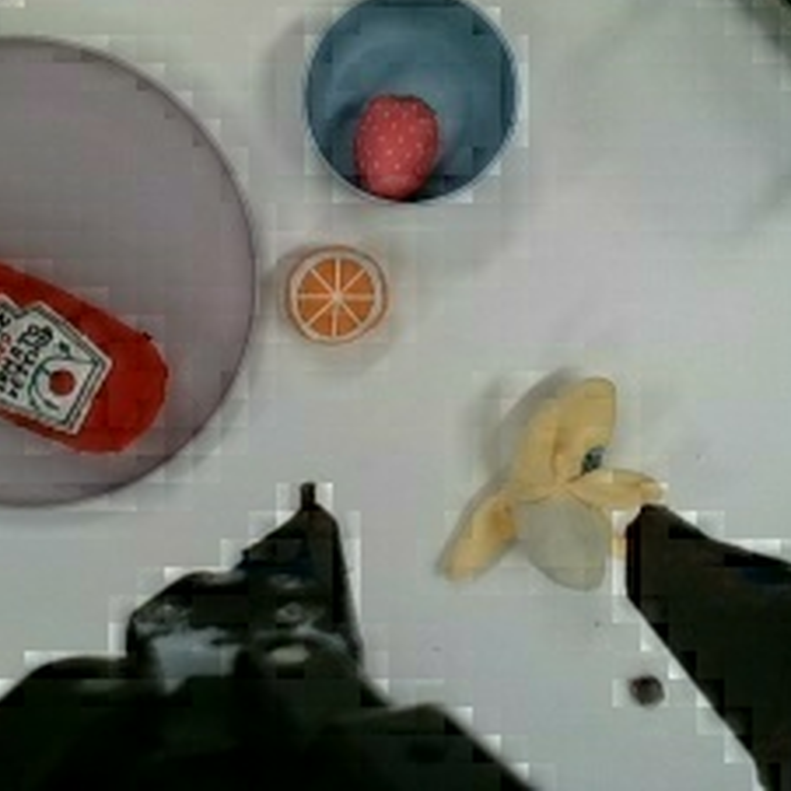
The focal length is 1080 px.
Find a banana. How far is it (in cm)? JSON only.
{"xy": [558, 484], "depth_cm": 58.0}
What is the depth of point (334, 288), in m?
0.585
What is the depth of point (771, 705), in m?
0.137
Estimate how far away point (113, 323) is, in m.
0.554
